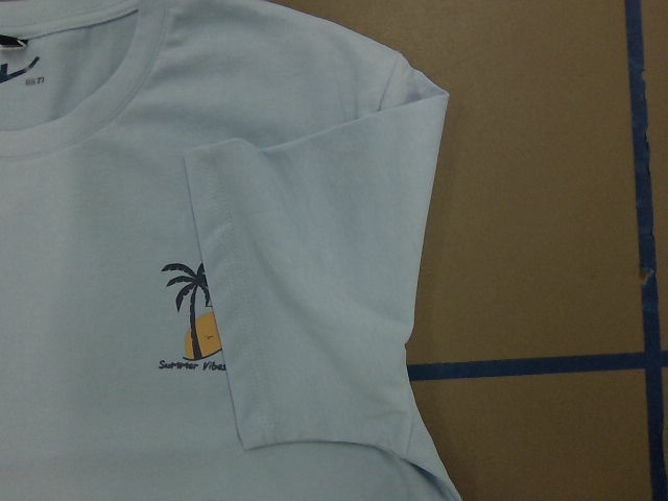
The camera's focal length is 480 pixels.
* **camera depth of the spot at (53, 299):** 29 cm
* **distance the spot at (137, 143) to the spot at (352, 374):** 19 cm
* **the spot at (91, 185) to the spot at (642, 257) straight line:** 33 cm
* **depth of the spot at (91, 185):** 29 cm
